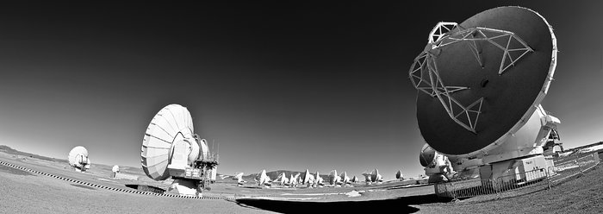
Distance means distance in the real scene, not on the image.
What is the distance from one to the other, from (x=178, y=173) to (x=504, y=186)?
1128 inches

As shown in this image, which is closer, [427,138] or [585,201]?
[585,201]

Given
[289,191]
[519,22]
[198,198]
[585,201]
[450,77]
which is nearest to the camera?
[585,201]

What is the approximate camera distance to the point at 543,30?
614 inches

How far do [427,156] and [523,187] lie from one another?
124 ft

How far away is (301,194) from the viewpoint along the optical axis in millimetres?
52000

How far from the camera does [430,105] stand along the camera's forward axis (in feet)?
72.1

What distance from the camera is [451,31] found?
59.5ft

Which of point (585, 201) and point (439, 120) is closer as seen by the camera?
point (585, 201)

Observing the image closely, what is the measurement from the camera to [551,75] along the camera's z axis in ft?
47.5

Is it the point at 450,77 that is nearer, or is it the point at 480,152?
the point at 480,152

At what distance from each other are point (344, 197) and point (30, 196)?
3014 centimetres

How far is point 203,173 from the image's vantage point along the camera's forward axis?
31.0 m

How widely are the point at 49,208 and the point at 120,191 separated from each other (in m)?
14.3

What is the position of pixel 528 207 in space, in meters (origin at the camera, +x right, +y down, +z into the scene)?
(10.37, 4.59, 12.62)

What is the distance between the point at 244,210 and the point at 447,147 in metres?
14.7

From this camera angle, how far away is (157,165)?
27719mm

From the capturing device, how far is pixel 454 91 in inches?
814

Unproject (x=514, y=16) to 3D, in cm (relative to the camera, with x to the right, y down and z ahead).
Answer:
(1341, -566, 1738)

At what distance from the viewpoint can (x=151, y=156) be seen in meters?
27.0

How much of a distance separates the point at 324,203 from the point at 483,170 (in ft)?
45.1

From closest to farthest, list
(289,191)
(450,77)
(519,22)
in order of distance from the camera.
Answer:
(519,22), (450,77), (289,191)

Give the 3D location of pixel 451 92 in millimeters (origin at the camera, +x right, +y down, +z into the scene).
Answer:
(11273, -1066, 20719)
